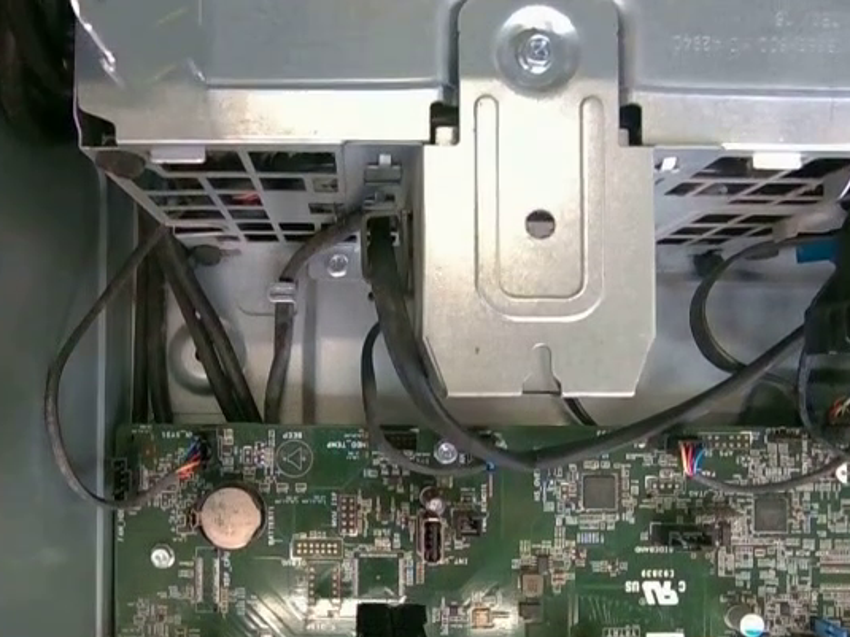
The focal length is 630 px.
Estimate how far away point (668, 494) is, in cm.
21.0
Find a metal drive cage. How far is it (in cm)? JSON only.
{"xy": [534, 239], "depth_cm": 13.0}
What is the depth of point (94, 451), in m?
0.20
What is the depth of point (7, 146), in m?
0.15
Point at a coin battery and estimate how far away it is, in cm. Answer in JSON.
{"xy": [229, 512], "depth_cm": 20.4}
